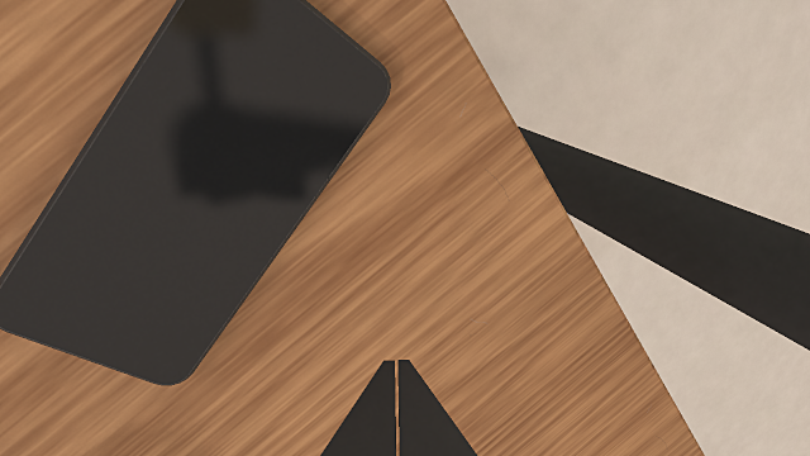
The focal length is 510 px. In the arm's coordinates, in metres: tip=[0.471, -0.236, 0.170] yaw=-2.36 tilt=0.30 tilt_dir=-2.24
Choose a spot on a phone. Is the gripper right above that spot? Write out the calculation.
Phone: at (191, 185)
Going straight down, the gripper lands at: (327, 241)
Offset right in the image ~ -0.049 m
Offset up in the image ~ 0.033 m
Image right, in the arm's axes = (cos(yaw), sin(yaw)) = (cos(-2.36), sin(-2.36)) = (-0.710, -0.704)
Image up, in the arm's axes = (-sin(yaw), cos(yaw)) = (0.704, -0.710)
Move = offset right * image right + offset up * image up = -0.049 * (-0.710, -0.704) + 0.033 * (0.704, -0.710) = (0.058, 0.011) m
New position = tip + move = (0.471, -0.236) + (0.058, 0.011) = (0.529, -0.225) m
Distance to move = sqrt(0.058**2 + 0.011**2) = 0.059 m
Lined up (within 0.02 m)? 0.059 >= 0.02, so no
